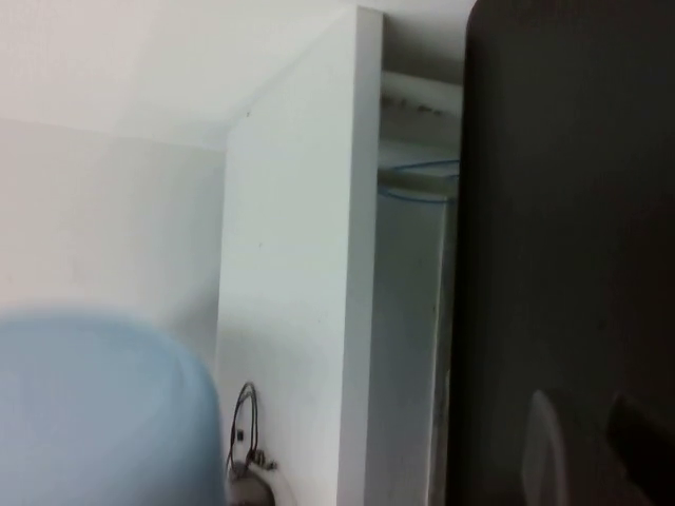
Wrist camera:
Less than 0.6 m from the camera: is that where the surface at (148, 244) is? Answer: Nope
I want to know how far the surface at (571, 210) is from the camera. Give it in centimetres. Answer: 46.4
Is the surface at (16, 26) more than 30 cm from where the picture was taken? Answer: Yep
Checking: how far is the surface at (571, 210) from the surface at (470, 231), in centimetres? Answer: 12.7
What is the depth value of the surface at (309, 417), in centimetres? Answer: 71.6
